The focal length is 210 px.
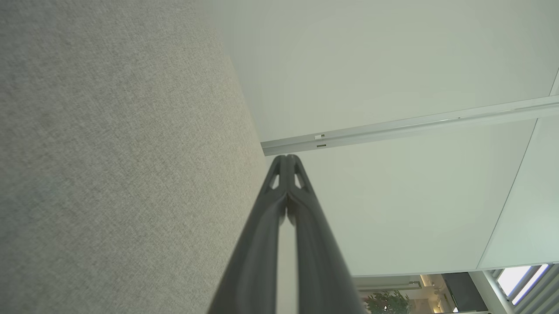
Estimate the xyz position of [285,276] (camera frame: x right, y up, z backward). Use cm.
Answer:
(1.2, -29.8, -48.8)

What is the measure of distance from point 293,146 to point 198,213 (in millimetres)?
620

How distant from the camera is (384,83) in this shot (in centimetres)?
64.7

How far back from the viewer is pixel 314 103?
2.348ft

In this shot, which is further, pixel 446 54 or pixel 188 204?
pixel 446 54

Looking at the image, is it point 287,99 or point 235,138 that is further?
point 287,99

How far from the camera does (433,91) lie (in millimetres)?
640

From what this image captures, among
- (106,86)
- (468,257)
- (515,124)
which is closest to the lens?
(106,86)

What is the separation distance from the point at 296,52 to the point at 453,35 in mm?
426

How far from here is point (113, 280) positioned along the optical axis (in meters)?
0.137

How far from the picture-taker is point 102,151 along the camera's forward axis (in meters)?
0.141

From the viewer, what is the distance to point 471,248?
3.321 feet

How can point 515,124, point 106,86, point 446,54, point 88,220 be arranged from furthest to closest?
1. point 515,124
2. point 446,54
3. point 106,86
4. point 88,220

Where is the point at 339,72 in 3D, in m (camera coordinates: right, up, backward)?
(0.179, 0.234, -0.650)

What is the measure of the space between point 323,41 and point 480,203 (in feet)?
3.091

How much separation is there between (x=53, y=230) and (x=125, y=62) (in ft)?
0.424

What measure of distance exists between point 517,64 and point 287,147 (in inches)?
28.93

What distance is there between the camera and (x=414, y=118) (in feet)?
2.292

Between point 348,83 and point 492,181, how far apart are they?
71.9 cm

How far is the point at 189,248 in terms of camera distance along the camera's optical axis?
20.6 centimetres

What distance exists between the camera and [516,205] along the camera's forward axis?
0.844m

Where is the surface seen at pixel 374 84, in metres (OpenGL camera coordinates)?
(0.289, 0.198, -0.655)

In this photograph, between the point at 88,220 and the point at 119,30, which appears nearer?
the point at 88,220
